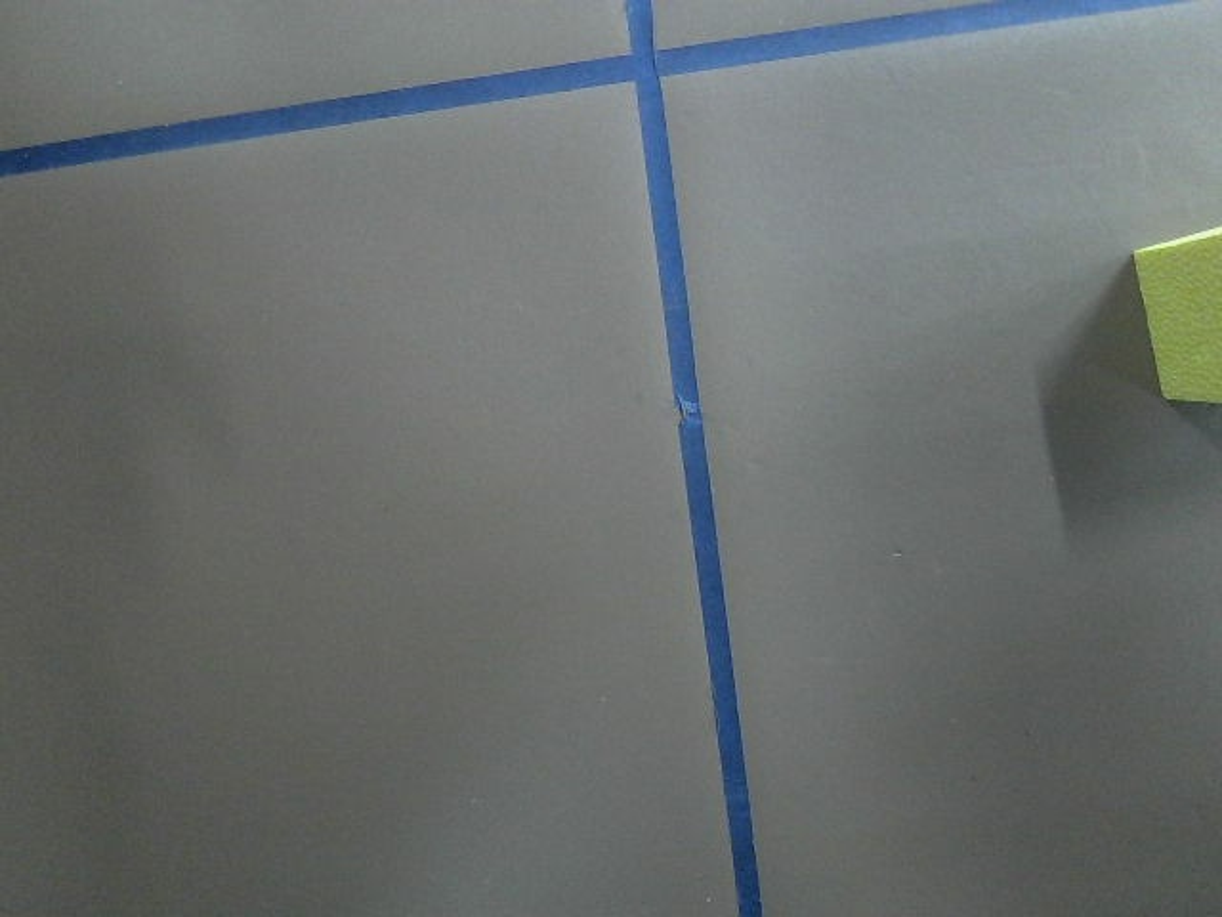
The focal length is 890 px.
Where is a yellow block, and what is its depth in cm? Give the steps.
Location: (1184, 316)
Endpoints: (1177, 239), (1177, 400)
Apparent size = 400 - 239 = 161 px
Physical size ≈ 6.1 cm
Distance from the camera = focal length × physical size / apparent size = 890 × 6.1 / 161 = 33.7 cm
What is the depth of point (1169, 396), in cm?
34.5
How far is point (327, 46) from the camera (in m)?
0.34
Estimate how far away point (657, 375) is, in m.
0.35
